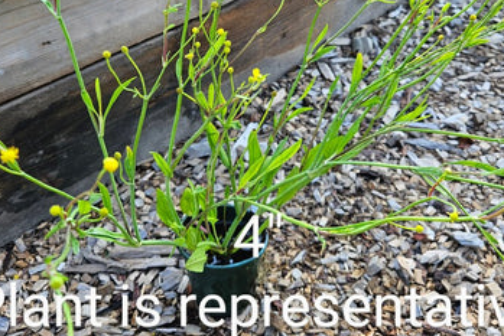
the black plastic nursery pot physical width: 11cm
